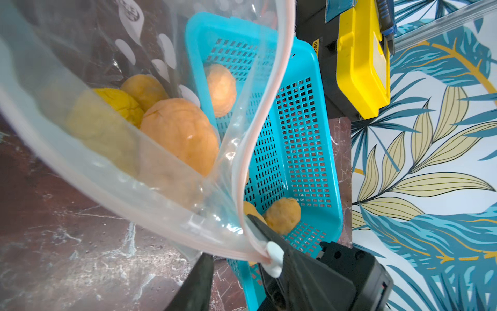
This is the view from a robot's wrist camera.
- In the direction the gripper is pointing, how far off is the teal basket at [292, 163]? Measure in m. Digits only.
= 0.280
- What's the horizontal offset of the teal basket from the tool tip in this view? Measure in m.
= right 0.102
